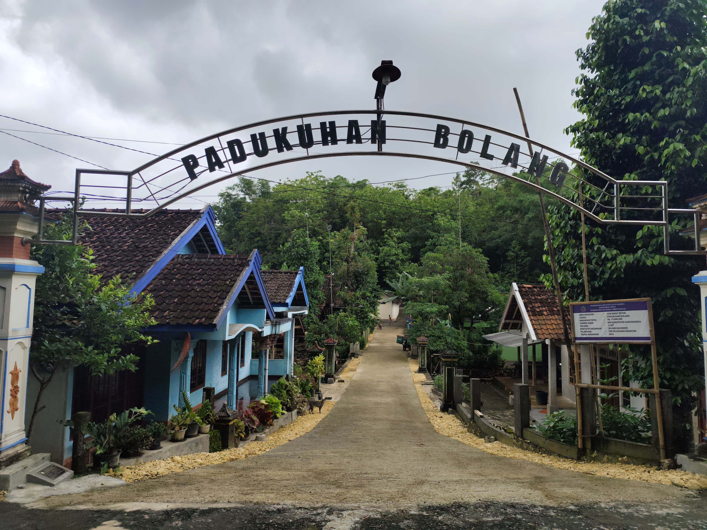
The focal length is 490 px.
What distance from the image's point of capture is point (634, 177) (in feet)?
28.6

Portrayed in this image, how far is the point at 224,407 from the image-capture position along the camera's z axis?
405 inches

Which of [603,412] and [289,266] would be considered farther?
[289,266]

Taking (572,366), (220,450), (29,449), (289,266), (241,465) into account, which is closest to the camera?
(29,449)

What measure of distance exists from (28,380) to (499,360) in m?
22.8

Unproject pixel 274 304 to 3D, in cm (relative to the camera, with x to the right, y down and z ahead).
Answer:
(-290, 144, 1811)

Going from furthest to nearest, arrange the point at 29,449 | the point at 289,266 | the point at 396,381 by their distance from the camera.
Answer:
the point at 289,266, the point at 396,381, the point at 29,449

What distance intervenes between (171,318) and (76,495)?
13.5 feet

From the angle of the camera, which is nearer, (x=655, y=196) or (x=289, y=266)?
(x=655, y=196)

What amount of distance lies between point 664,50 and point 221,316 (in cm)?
939

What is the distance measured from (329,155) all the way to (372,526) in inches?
180

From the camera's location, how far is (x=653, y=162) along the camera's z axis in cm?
863

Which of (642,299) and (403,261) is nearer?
(642,299)

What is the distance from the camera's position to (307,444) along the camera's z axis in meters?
11.1

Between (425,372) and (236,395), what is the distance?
1455 cm

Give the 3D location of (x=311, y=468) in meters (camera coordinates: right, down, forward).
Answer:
(-0.65, 3.16, 7.68)

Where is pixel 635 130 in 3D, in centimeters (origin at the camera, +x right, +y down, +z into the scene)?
(503, -239, 879)

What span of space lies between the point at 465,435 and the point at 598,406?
198 inches

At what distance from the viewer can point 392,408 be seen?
17.1 m

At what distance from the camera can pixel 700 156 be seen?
7.82 m

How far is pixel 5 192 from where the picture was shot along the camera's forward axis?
19.6 ft

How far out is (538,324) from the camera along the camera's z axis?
1554 centimetres

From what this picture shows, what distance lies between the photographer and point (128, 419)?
23.2 feet
